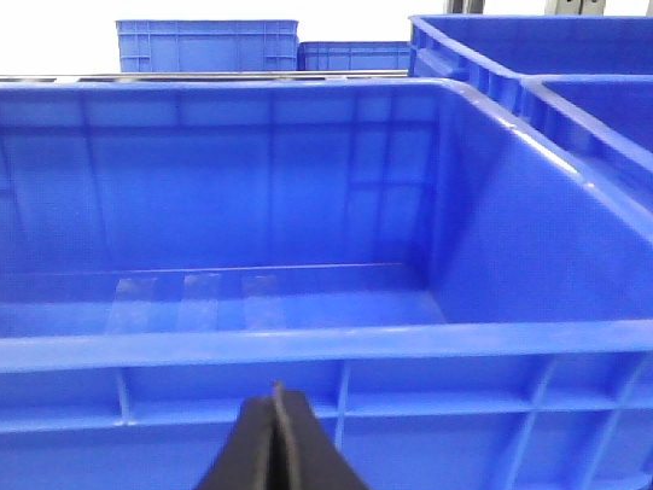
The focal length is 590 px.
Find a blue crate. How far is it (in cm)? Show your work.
Location: (152, 45)
Edges: (120, 46), (296, 46)
Span in pixels = 296 − 120 = 176 px
Real span ≈ 31.2 cm
Depth = focal length × real span / span in pixels = 590 × 31.2 / 176 = 104.6 cm
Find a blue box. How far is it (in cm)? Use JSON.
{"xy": [493, 45], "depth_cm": 68.5}
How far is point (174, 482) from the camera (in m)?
0.207
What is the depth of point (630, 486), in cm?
22.2
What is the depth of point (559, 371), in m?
0.187
